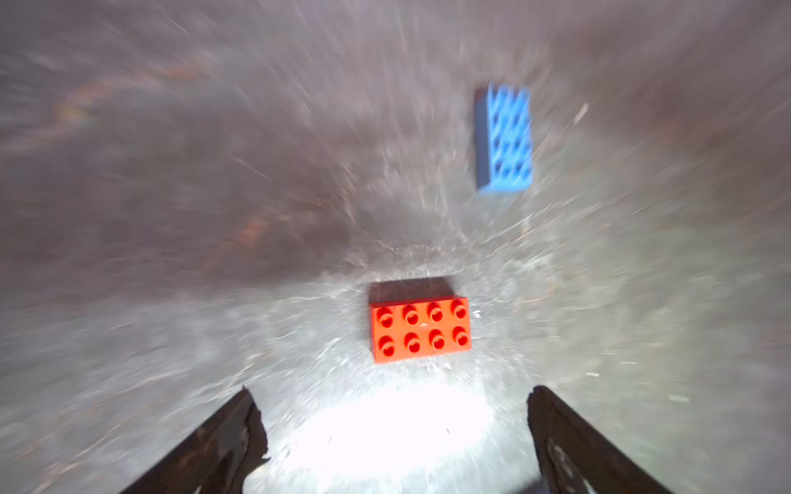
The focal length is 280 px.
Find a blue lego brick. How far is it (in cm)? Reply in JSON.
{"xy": [504, 143], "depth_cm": 19.5}
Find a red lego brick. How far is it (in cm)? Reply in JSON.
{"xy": [415, 328], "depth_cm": 17.5}
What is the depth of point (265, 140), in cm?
17.9
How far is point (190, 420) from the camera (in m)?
0.161
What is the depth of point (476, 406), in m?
0.202
